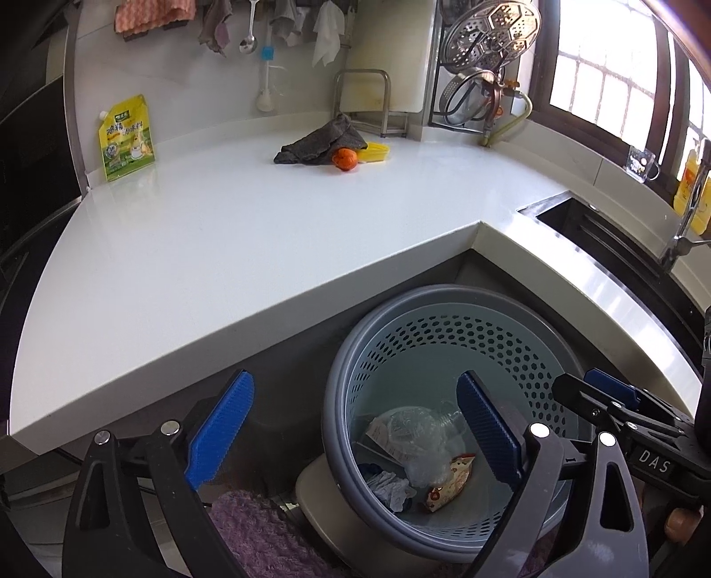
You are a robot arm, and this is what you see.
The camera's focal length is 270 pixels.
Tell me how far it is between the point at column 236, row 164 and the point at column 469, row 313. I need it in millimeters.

395

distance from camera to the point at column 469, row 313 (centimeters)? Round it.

29

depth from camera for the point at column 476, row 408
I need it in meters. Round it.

0.09

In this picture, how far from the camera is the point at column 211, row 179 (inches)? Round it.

12

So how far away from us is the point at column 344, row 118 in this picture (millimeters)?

350

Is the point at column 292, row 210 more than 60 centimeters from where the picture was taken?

no

